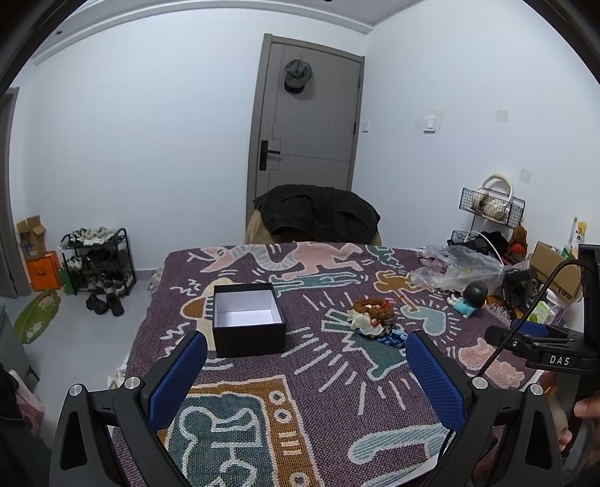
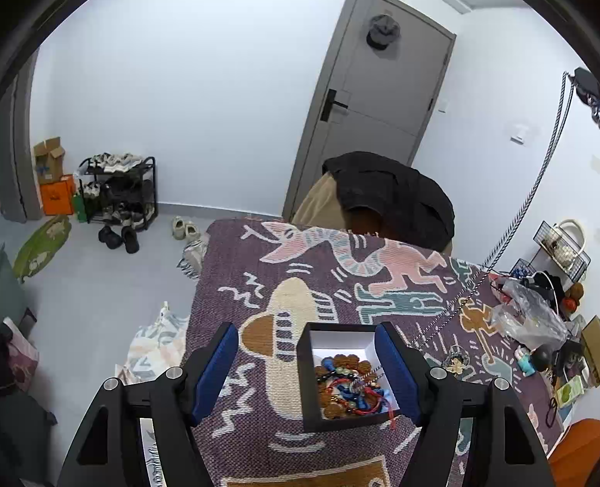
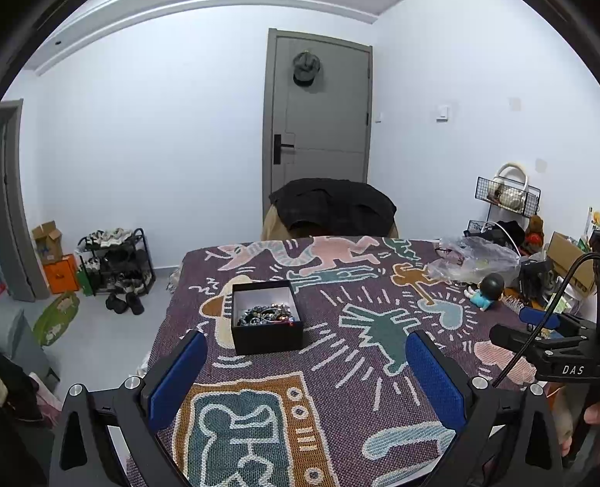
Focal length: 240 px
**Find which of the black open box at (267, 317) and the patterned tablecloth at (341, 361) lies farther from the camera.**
the black open box

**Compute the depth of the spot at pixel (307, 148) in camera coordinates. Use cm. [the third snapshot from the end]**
180 cm

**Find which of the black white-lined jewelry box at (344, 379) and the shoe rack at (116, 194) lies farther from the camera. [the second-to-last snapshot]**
the shoe rack

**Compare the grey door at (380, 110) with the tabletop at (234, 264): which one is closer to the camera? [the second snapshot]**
the tabletop

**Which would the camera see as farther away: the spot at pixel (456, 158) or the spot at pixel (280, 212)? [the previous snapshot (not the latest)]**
the spot at pixel (280, 212)

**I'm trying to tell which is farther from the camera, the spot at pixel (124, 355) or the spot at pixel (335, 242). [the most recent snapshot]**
the spot at pixel (124, 355)

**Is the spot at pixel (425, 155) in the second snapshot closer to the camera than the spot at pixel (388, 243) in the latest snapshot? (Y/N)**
N

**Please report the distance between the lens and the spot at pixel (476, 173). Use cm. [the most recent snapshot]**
88 cm

